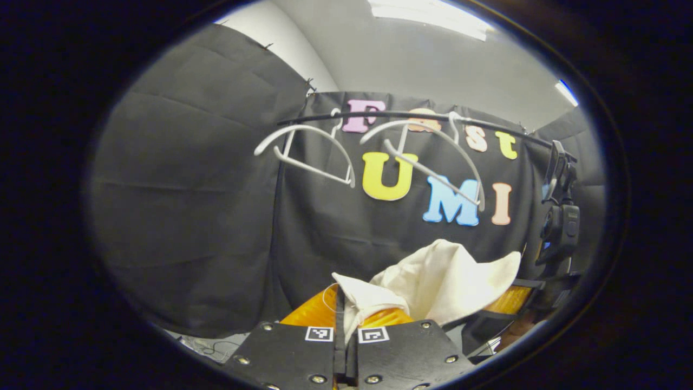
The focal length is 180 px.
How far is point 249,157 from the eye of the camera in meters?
0.834

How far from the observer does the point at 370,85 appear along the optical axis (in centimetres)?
219.6

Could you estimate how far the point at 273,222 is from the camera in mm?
1022

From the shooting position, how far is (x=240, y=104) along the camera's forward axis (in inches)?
27.36

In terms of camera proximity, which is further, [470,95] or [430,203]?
[470,95]

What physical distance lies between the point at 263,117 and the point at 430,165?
43.19 inches

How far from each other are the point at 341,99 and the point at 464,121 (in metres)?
1.222

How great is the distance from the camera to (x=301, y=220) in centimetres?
103.0

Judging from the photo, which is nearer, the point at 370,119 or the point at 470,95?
the point at 370,119

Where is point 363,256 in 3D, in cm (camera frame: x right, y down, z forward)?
(9.9, 37.5, 90.8)

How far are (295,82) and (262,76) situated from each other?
0.408m

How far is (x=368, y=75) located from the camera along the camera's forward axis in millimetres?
1962

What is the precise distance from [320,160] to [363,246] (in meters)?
0.673

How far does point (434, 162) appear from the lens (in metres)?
0.955

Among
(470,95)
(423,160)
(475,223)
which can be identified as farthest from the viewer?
(470,95)

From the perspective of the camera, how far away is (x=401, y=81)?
184.8 centimetres

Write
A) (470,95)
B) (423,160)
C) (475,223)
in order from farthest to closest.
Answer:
(470,95), (423,160), (475,223)

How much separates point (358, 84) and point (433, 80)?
1231mm

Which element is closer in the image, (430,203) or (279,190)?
(430,203)

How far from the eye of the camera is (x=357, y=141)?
1.111 m

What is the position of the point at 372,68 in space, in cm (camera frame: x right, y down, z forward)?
(38.6, -209.3, 179.5)

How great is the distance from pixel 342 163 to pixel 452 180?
2.297ft

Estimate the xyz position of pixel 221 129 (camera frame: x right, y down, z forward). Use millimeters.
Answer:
(-612, -379, 631)
